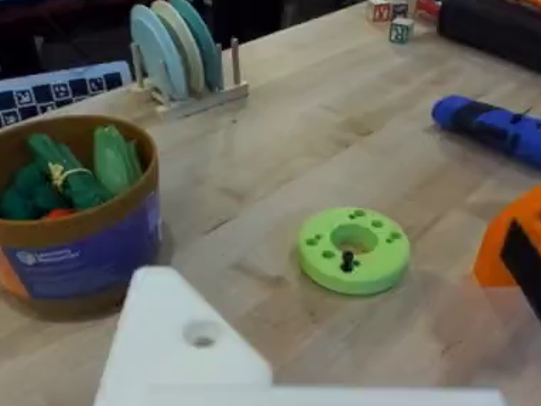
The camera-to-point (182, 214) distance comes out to forty-seven centimetres.
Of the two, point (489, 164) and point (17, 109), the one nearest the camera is point (489, 164).
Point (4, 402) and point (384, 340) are twenty-five centimetres apart.
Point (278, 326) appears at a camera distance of thirty-seven centimetres.
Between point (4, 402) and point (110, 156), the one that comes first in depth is point (4, 402).
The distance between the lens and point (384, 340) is thirty-six centimetres.
